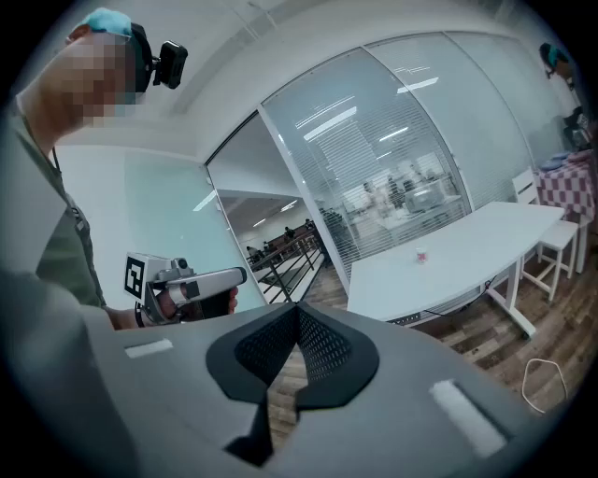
Out of the point at (203, 229) and the point at (369, 312), which is closer in?
Answer:
point at (369, 312)
Quick one: depth of the point at (319, 210), in centimetres?
Answer:
100.1
Please compute the straight-line distance between the point at (320, 354) and the point at (369, 312). (Unit: centimetres)
Answer:
49.8
camera to the point at (364, 254) distance pls
(Unit: centimetres)
Answer:
95.2
Looking at this photo, what's the depth of the point at (320, 354), in centimetres?
Answer:
7.3
I'd like the distance from the camera to the point at (372, 287). (Unit: centimetres)
Answer:
59.3
Calculate the distance from the point at (319, 210) to the point at (397, 269). (Unit: centimetres)
Answer:
62.9
Checking: how far is the point at (397, 269) from my camera right now, in centimetres?
Answer:
60.9
